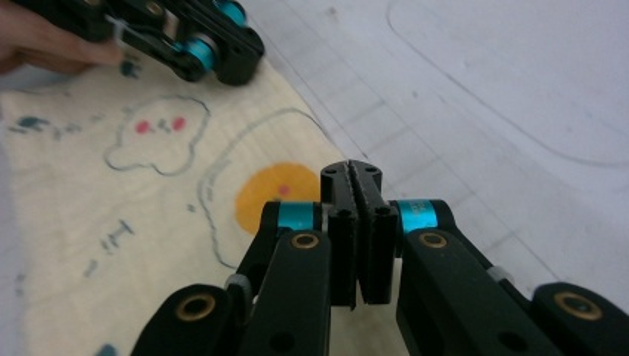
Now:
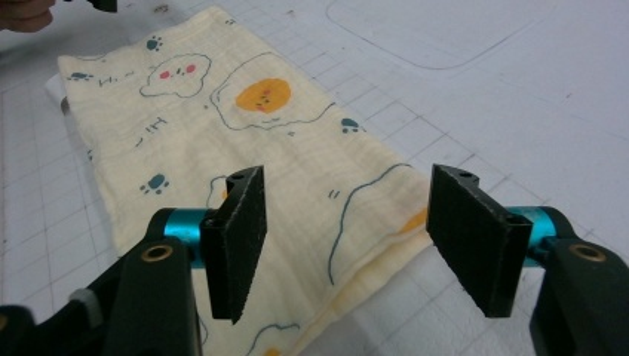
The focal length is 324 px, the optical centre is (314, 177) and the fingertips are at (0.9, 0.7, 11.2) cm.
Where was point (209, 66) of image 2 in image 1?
[205, 122]
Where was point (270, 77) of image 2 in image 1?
[291, 161]
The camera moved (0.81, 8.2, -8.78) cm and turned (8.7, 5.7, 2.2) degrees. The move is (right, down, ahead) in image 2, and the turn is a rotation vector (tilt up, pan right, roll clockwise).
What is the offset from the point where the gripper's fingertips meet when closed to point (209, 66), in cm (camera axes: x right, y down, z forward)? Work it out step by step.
In image 1: (205, 122)
Lens distortion: small
Without the rotation = (205, 122) rotated by (-8.7, -5.7, -2.2) degrees = (168, 176)
Parallax in y = 176 - 66 = 110 px
Pixels from centre = 176 - 177 = -1 px
Depth = (focal length · move down - pixels from centre · move ahead) / parallax = (324 · 8.2 - (-1) · (-8.78)) / 110 = (2656.8 - 8.78) / 110 = 2648.02 / 110 = 24.1 cm
Right of the camera = (x - centre x) · depth / focal length = (209 - 314) · 24.1 / 324 = -7.8 cm
Down from the camera = (y - centre y) · depth / focal length = (66 - 177) · 24.1 / 324 = -8.3 cm
From the fingertips = (right, down, depth) - fingertips = (-7.8, -8.3, 24.1) - (0.9, 0.7, 11.2) = (-8.7, -9.0, 12.9) cm
Between the fingers? no
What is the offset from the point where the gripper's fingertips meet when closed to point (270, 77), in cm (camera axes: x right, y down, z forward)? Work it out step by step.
In image 1: (291, 161)
Lens distortion: small
Without the rotation = (291, 161) rotated by (-8.7, -5.7, -2.2) degrees = (258, 212)
Parallax in y = 212 - 77 = 135 px
Pixels from centre = 212 - 177 = 35 px
Depth = (focal length · move down - pixels from centre · move ahead) / parallax = (324 · 8.2 - 35 · (-8.78)) / 135 = (2656.8 - (-307.3)) / 135 = 2964.1 / 135 = 22.0 cm
Right of the camera = (x - centre x) · depth / focal length = (270 - 314) · 22.0 / 324 = -3.0 cm
Down from the camera = (y - centre y) · depth / focal length = (77 - 177) · 22.0 / 324 = -6.8 cm
From the fingertips = (right, down, depth) - fingertips = (-3.0, -6.8, 22.0) - (0.9, 0.7, 11.2) = (-3.9, -7.5, 10.8) cm
Between the fingers? no
